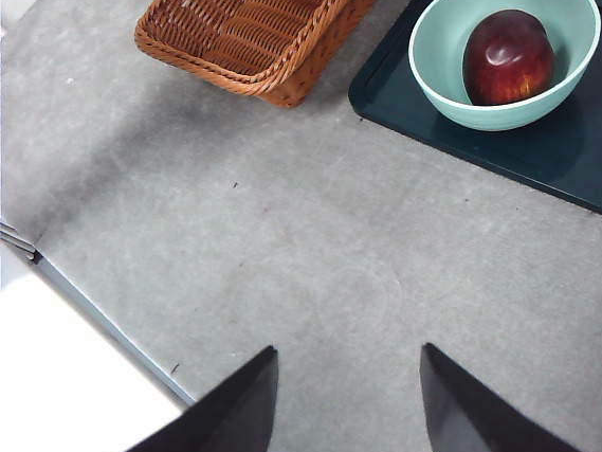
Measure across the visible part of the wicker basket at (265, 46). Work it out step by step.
Physical span: about 17.4 cm
Edges: (141, 50), (335, 50)
Span in pixels = 335 - 141 = 194 px
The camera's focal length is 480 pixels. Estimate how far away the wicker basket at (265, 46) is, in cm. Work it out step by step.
Depth = focal length * physical span / span in pixels = 480 * 17.4 / 194 = 43.1 cm
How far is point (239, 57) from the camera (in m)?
0.46
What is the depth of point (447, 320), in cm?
31.1
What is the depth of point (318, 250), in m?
0.36
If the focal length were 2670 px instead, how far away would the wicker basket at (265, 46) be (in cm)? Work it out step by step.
Depth = focal length * physical span / span in pixels = 2670 * 17.4 / 194 = 239.5 cm
